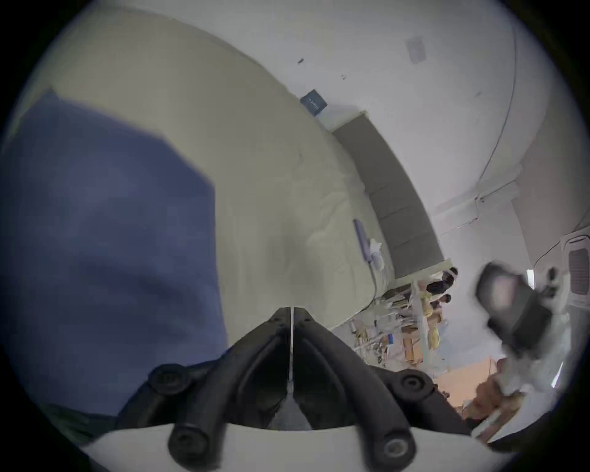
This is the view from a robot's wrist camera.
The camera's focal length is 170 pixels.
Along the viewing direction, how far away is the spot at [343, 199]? Depth: 589 mm.
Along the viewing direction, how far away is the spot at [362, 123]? Depth: 1026 mm.
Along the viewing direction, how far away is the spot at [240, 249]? Depth: 184 mm.
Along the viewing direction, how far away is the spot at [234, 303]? Depth: 155 mm.
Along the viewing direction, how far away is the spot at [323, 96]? Depth: 943 mm.
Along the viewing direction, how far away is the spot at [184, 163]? Depth: 154 mm.
